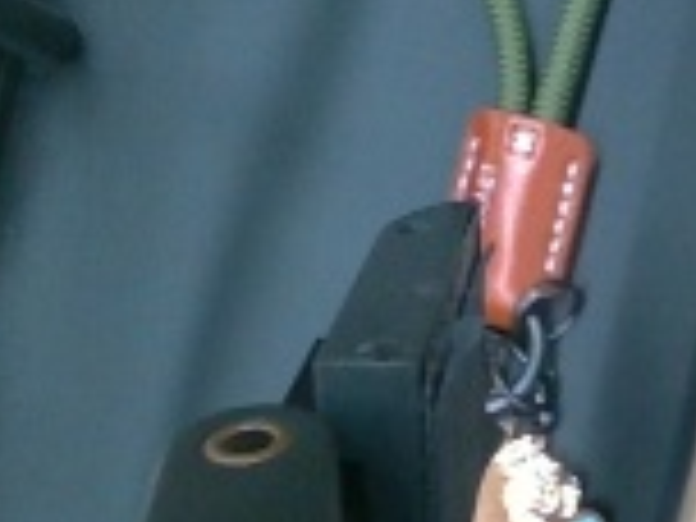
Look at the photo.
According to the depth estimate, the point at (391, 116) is 205 mm from the camera.
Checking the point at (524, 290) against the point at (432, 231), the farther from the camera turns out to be the point at (524, 290).
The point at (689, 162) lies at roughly 188 mm from the camera.
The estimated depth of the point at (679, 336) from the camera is 187 mm.
